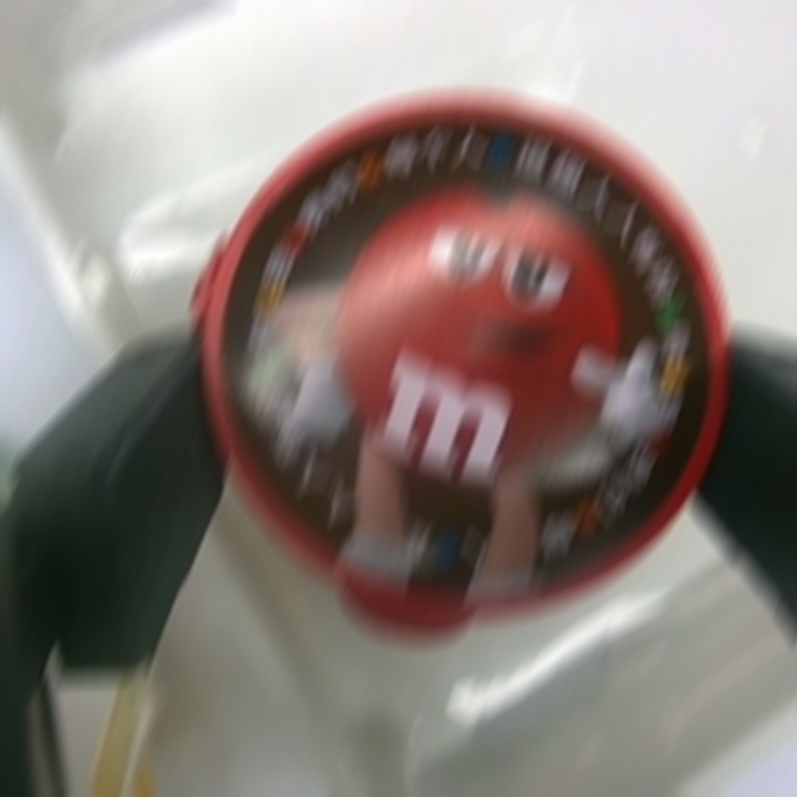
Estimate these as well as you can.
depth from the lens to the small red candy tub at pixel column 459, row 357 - 9.0cm
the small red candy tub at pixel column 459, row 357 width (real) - 6.6cm
